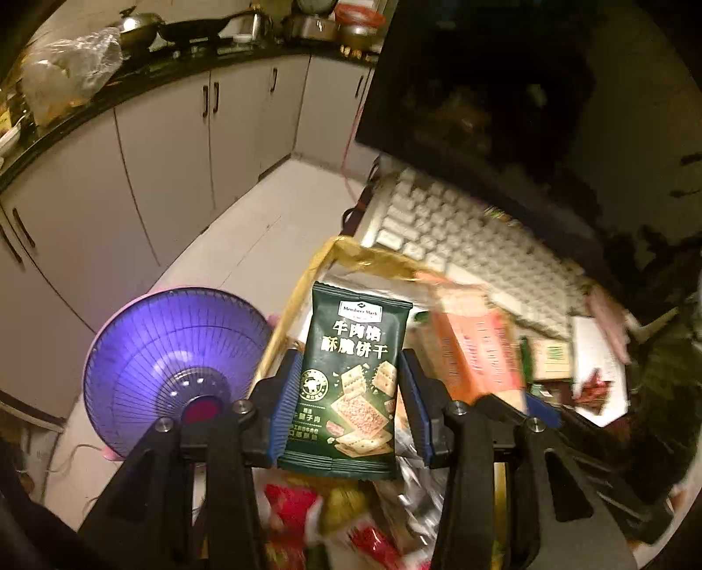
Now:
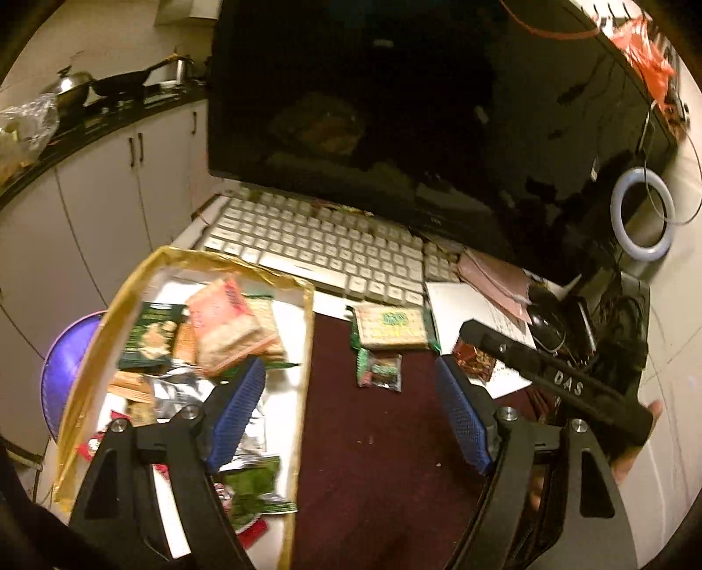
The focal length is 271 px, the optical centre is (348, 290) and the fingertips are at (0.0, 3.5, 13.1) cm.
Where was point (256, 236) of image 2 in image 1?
[436, 239]
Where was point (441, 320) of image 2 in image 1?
[580, 356]
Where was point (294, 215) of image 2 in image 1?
[467, 219]
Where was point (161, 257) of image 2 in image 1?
[332, 251]
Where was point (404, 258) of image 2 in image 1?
[554, 287]
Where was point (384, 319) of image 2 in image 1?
[549, 353]
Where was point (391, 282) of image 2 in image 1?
[547, 312]
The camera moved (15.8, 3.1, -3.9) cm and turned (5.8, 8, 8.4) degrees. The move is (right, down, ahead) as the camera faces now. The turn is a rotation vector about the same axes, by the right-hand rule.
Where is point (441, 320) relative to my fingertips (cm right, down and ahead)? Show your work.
In image 1: (580, 356)
Lens distortion: too large to triangulate
Estimated depth ≈ 31.7 cm
Right of the camera ≈ 11.4 cm
Down from the camera ≈ 3.7 cm
Offset = (right, down, depth) - fingertips = (11.4, 3.7, 31.7) - (0.0, 3.5, 13.1) = (11.4, 0.2, 18.6) cm
Would closing now pinch that exact spot? no
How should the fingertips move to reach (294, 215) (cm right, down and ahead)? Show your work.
In image 1: (467, 219)
Lens distortion: too large to triangulate
Estimated depth ≈ 34.7 cm
Right of the camera ≈ -7.3 cm
Down from the camera ≈ -10.0 cm
Offset = (right, down, depth) - fingertips = (-7.3, -10.0, 34.7) - (0.0, 3.5, 13.1) = (-7.3, -13.5, 21.6) cm
Would closing now pinch that exact spot? no
